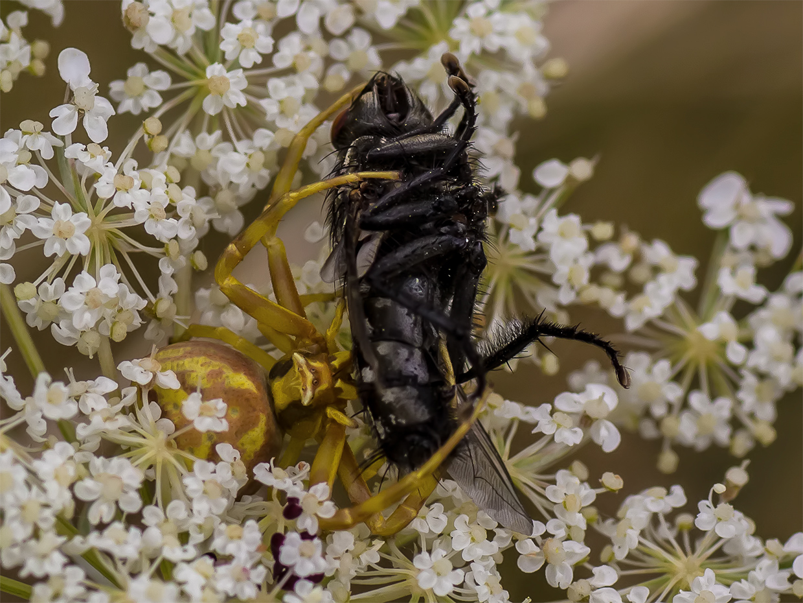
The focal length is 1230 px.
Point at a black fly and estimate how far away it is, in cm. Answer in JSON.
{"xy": [423, 282], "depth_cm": 3.0}
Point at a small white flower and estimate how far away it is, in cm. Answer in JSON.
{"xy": [80, 99], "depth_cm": 3.1}
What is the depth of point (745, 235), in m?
0.040
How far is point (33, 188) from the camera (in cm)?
3.1
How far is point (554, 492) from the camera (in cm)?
3.2
